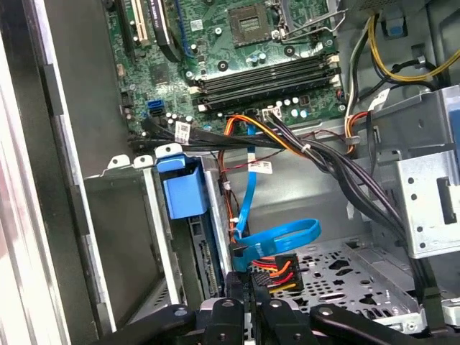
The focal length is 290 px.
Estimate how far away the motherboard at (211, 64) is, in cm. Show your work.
Real span: about 24.5 cm
Edges: (116, 67), (339, 61)
Span in pixels = sqrt((339 - 116)^2 + (67 - 61)^2) = 223 px
Distance = focal length * real span / span in pixels = 290 * 24.5 / 223 = 31.9 cm
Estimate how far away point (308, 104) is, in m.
0.31
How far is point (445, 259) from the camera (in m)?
0.20
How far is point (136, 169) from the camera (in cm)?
19.4
